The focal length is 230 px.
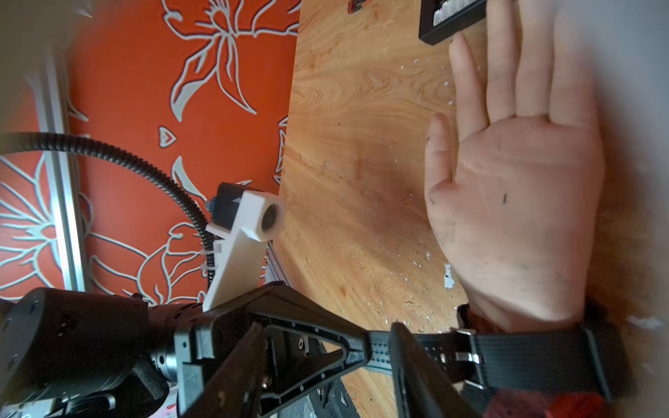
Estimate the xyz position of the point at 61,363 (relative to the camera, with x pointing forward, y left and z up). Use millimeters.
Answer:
(133, 150, -85)

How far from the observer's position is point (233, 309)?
0.146m

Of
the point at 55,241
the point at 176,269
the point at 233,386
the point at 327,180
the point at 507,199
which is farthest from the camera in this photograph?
the point at 176,269

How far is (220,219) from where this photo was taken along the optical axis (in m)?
0.166

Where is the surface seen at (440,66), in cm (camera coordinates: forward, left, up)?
(21.2, -10.2, 11.6)

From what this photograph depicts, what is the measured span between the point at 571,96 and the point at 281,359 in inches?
8.19

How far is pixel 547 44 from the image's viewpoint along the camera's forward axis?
11.9 cm

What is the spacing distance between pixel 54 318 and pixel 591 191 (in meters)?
0.284

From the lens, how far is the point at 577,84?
0.357ft

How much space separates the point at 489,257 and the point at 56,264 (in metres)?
0.770

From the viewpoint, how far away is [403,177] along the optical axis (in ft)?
0.814

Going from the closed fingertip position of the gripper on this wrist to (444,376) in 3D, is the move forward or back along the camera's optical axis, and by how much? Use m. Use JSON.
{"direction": "back", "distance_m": 0.029}

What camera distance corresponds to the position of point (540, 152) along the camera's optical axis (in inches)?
4.59

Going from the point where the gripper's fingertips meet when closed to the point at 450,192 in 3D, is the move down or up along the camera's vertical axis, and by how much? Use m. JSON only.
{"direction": "up", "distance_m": 0.058}

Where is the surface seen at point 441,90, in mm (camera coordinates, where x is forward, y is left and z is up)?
(210, -103, 96)

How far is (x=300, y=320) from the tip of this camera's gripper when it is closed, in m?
0.055

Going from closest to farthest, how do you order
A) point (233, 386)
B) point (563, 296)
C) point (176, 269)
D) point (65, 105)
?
point (233, 386) → point (563, 296) → point (65, 105) → point (176, 269)

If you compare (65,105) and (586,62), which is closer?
(586,62)

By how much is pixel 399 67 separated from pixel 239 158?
1.506 ft

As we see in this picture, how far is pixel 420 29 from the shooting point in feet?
0.685

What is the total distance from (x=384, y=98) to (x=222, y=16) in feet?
1.464

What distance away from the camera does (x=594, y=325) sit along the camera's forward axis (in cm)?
9.9

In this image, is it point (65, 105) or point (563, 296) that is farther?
point (65, 105)

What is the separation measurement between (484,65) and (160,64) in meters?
0.573

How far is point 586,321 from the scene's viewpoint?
0.102 m

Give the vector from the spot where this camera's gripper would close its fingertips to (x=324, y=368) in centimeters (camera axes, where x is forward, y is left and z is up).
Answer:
(4.7, 0.2, -4.3)

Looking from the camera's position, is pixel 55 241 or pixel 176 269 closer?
pixel 55 241
